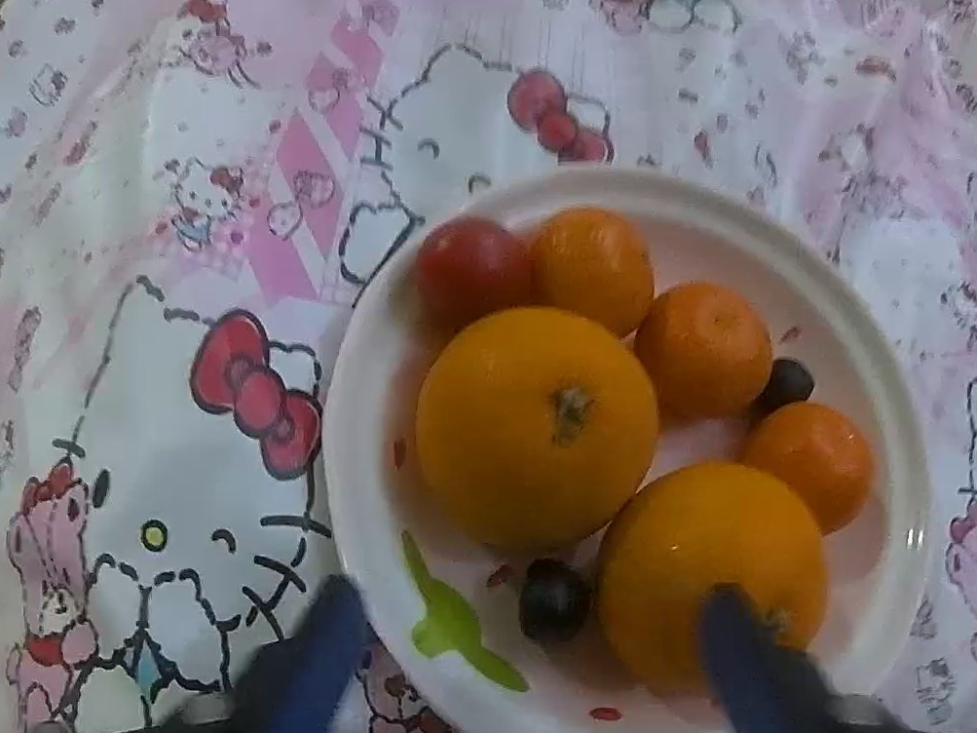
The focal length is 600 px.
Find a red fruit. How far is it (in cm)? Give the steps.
Pixel: (474, 269)
Edge pixels: (417, 287), (527, 249)
Size in the image = √((527 - 417)² + (287 - 249)²) = 116 px
Real size ≈ 3.2 cm
Depth = focal length · real size / size in the image = 600 · 3.2 / 116 = 16.6 cm
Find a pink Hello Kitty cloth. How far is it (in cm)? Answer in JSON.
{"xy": [295, 31], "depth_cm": 19.1}
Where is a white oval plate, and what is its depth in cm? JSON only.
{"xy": [566, 713], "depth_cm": 14.6}
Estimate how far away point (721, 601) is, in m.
0.109
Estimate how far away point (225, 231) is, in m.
0.156
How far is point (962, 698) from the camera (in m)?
0.169
